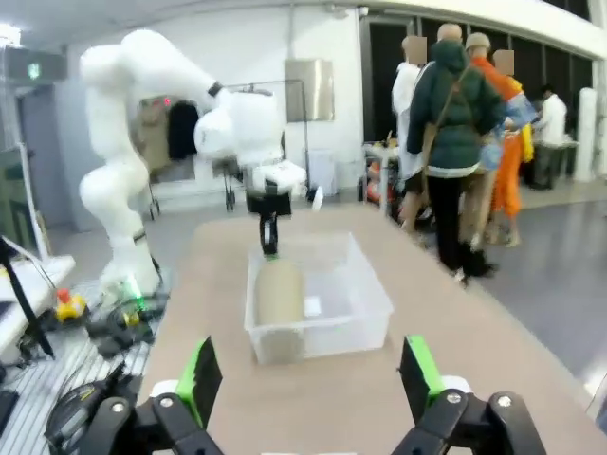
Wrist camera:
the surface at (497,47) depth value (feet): 12
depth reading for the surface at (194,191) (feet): 13
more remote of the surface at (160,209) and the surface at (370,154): surface at (160,209)
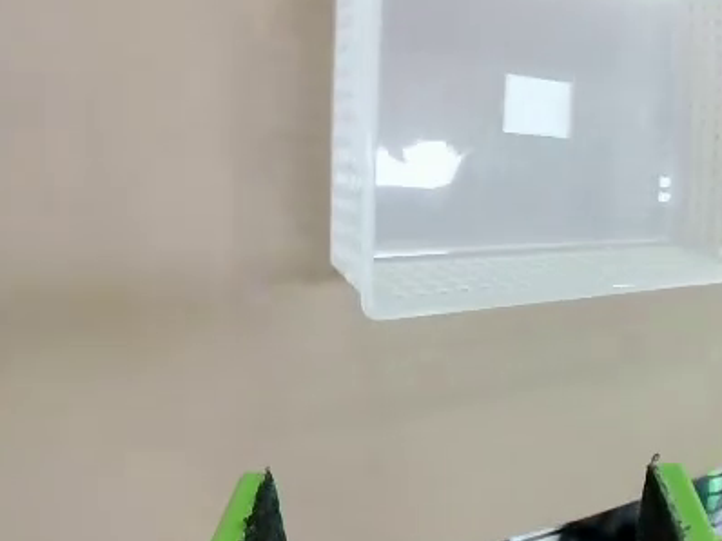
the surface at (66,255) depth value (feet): 1
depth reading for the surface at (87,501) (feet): 1
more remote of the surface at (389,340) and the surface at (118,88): surface at (389,340)
